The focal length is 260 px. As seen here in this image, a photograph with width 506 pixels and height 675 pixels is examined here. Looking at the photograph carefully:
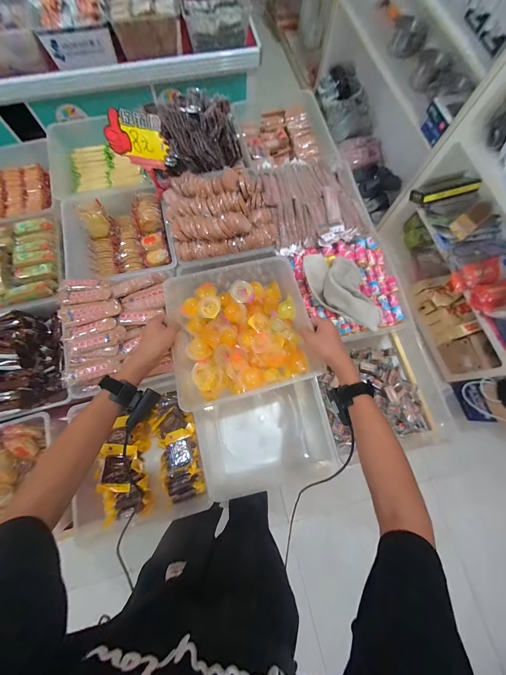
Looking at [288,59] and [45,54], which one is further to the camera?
[288,59]

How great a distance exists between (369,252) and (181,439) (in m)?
0.703

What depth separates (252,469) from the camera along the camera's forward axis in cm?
70.3

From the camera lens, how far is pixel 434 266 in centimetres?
129.6

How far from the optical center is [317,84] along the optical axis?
1.475 meters

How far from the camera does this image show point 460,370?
3.853ft

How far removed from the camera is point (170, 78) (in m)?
1.074

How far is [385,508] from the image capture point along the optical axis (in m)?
0.316

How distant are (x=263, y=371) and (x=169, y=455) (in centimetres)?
32.5

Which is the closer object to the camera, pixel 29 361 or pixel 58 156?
pixel 29 361

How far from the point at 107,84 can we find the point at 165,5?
33.7cm

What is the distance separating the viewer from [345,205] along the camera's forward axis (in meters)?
0.712

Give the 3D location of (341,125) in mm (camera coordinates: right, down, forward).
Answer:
(523, -1242, 1503)

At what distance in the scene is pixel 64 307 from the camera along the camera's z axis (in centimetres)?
64.8

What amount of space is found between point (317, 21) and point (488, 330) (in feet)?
6.673

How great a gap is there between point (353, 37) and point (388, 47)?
11.26 inches

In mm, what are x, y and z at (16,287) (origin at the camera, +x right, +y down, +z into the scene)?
(-647, -138, 701)

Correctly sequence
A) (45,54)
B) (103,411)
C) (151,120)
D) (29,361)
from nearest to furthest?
(103,411)
(151,120)
(29,361)
(45,54)

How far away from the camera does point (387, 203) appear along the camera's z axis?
144.2 centimetres

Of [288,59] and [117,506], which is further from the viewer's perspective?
[288,59]

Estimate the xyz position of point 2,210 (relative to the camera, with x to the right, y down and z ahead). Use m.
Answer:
(-0.818, -0.414, 0.837)

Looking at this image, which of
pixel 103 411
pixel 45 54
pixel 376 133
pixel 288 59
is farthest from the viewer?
pixel 288 59

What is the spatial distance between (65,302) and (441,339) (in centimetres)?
151.3
